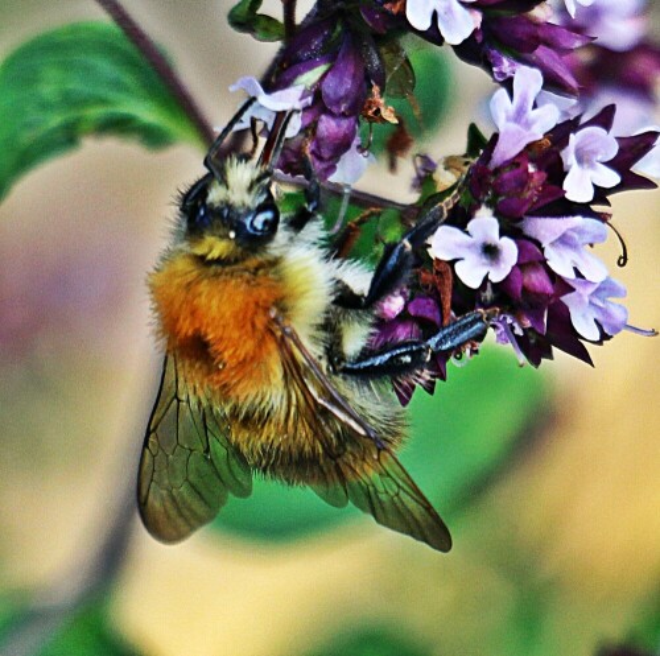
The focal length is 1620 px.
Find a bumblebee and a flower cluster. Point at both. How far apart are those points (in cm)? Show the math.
Bumblebee: at (277, 359), depth ≈ 5.0 cm
Flower cluster: at (539, 226), depth ≈ 5.3 cm
Difference in the image plane ≈ 0.9 cm
Depth difference = 5.3 - 5.0 = 0.3 cm
Distance = sqrt(difference in the image plane^2 + depth difference^2) = sqrt(0.9^2 + 0.3^2) = 0.9 cm
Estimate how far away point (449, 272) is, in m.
0.053
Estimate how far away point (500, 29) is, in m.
0.054
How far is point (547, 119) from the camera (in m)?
0.052
